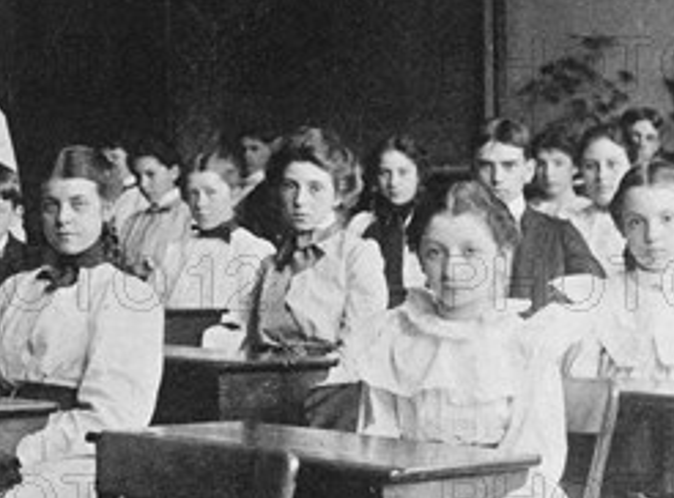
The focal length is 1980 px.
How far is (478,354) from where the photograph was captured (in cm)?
367

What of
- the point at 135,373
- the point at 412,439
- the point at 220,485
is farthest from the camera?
the point at 135,373

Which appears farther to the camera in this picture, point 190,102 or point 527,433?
point 190,102

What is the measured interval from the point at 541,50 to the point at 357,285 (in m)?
4.10

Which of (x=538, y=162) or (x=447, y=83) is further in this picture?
(x=447, y=83)

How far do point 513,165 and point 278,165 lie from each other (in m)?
1.35

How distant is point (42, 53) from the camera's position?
994 cm

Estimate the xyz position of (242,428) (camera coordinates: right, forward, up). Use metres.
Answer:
(-0.16, 3.30, -0.30)

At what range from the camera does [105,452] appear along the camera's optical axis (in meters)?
2.91

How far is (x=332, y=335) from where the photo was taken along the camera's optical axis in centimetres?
545

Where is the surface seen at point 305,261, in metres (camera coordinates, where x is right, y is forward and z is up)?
(-0.09, 5.48, -0.03)

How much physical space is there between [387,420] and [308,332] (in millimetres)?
1704

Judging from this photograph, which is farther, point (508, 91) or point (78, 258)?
point (508, 91)

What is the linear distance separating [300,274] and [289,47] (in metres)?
4.87

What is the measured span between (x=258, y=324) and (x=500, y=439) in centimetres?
195

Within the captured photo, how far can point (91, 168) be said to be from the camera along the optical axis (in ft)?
14.7

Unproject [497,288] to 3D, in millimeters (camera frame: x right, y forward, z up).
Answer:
(319, 4008, -79)

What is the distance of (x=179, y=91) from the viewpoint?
10.3 metres

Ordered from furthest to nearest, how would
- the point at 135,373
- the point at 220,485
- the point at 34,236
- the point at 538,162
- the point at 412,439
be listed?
1. the point at 34,236
2. the point at 538,162
3. the point at 135,373
4. the point at 412,439
5. the point at 220,485

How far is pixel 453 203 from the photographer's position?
369cm

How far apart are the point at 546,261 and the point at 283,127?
4.39 metres

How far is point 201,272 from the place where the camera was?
7.20 metres

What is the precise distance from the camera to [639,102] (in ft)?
29.0
